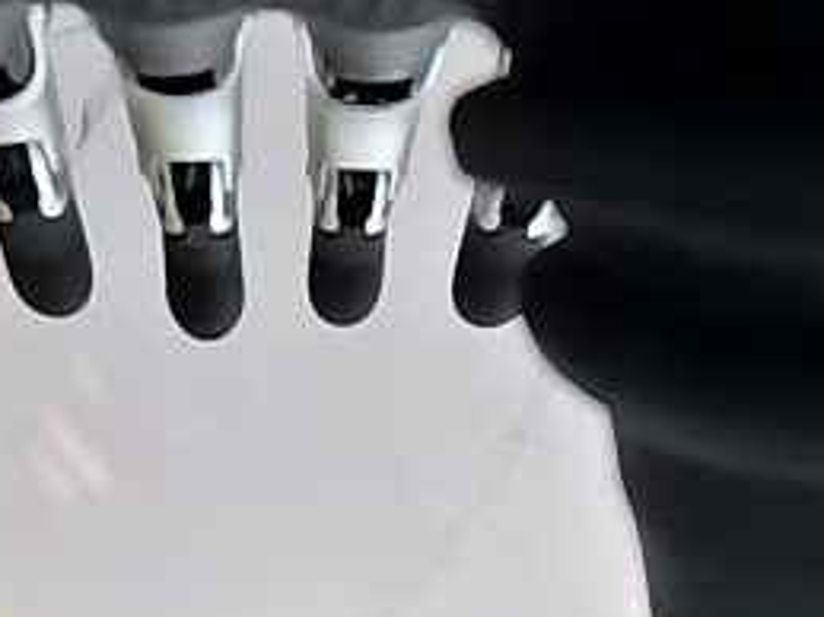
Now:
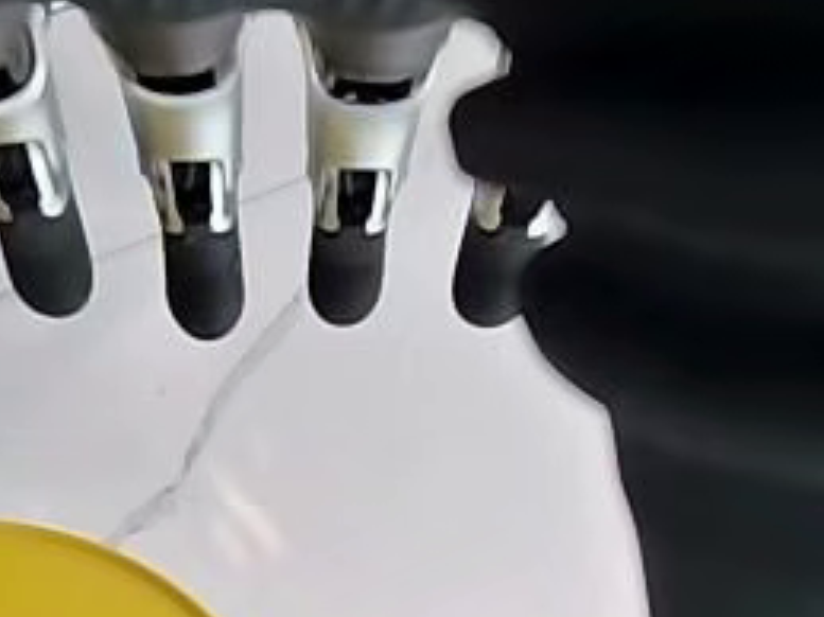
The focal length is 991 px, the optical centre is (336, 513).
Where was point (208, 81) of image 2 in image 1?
on the gripper
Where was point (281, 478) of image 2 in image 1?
[50, 377]
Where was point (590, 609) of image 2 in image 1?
[386, 524]
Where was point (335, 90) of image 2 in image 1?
on the gripper
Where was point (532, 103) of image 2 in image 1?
on the gripper
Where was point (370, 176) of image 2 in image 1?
on the gripper
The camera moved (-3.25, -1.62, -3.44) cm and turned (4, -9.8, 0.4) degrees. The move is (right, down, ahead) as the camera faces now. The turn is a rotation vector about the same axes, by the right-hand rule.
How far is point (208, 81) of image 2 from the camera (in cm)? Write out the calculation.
Match in image 1: it moves with the camera, so can't triangulate
Depth by eye ≈ 13.7 cm
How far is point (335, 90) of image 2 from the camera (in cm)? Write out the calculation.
Match in image 1: it moves with the camera, so can't triangulate
Depth by eye ≈ 13.7 cm
